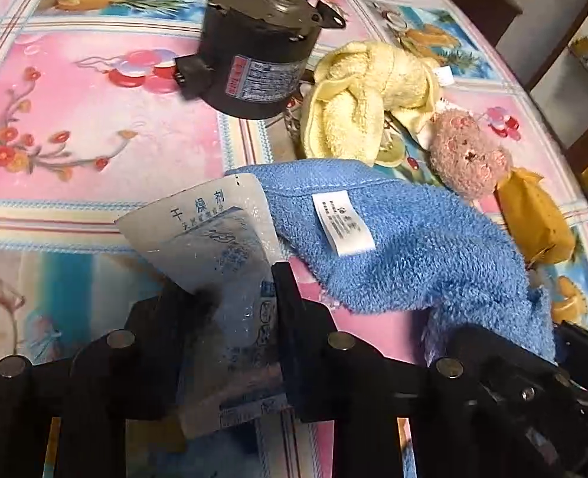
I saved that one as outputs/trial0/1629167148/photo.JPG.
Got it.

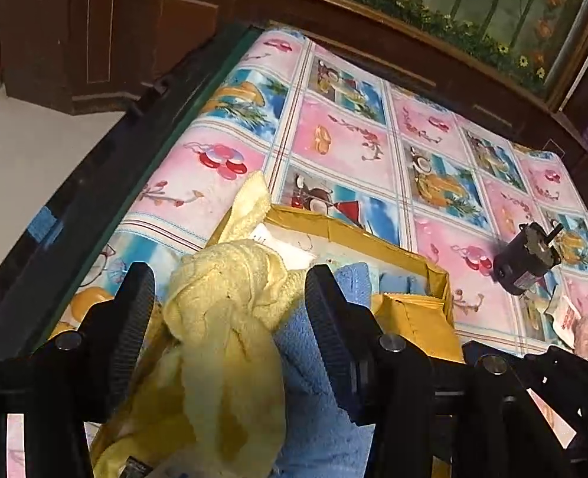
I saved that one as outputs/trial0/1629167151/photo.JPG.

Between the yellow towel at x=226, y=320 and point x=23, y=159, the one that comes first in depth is the yellow towel at x=226, y=320.
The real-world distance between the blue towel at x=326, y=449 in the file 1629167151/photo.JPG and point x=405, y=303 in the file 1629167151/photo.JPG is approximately 11.3cm.
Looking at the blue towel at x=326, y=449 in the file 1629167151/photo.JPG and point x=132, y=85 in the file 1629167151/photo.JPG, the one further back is point x=132, y=85 in the file 1629167151/photo.JPG.
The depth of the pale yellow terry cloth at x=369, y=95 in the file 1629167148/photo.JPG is 17.9cm.
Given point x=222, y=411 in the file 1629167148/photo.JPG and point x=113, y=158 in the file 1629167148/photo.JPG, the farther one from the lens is point x=113, y=158 in the file 1629167148/photo.JPG.
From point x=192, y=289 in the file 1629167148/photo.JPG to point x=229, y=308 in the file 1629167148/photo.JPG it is 1.2cm.
